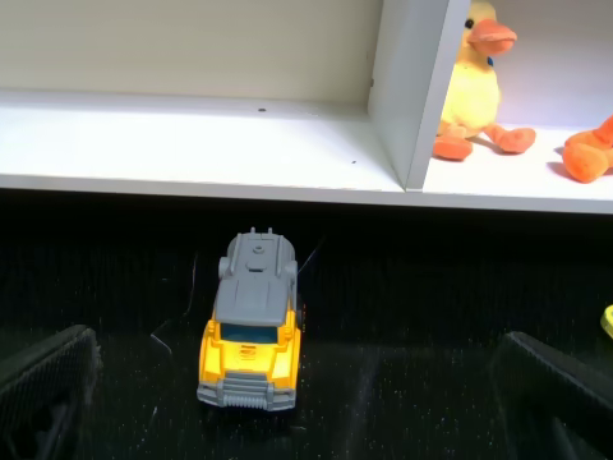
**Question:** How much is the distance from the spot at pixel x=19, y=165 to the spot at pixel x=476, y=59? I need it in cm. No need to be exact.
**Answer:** approx. 37 centimetres

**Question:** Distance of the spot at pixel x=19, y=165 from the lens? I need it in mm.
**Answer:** approx. 291 millimetres

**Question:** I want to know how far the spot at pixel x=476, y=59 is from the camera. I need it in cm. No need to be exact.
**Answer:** approx. 34 centimetres

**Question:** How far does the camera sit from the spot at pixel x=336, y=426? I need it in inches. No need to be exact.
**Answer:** approx. 10 inches

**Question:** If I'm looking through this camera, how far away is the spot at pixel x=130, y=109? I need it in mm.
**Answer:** approx. 403 millimetres

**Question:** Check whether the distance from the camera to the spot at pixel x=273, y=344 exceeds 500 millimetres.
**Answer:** no

